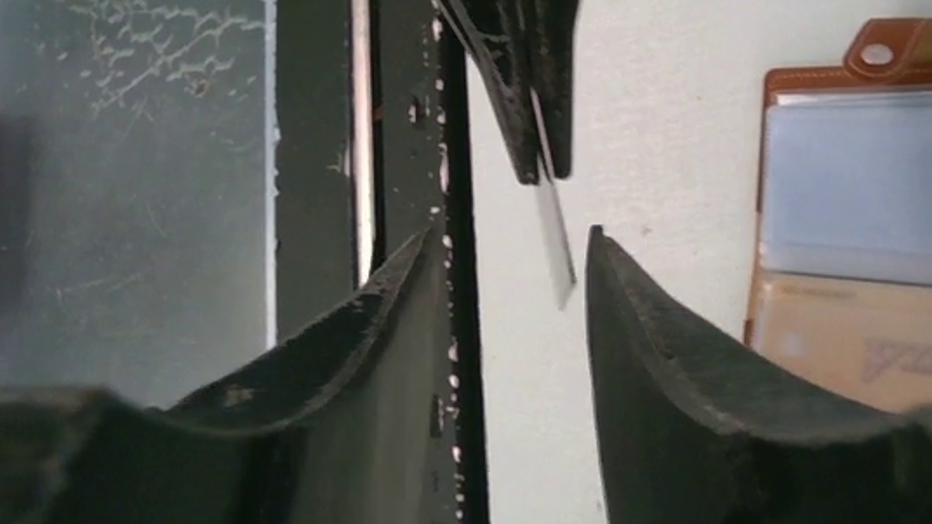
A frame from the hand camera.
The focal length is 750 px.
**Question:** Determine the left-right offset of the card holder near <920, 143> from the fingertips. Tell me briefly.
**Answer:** For the card holder near <920, 143>: 5.7 inches right.

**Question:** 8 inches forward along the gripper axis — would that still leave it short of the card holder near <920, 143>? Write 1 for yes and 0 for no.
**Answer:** 0

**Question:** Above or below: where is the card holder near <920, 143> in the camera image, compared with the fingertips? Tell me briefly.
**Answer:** In the camera image, the card holder near <920, 143> is above the fingertips.

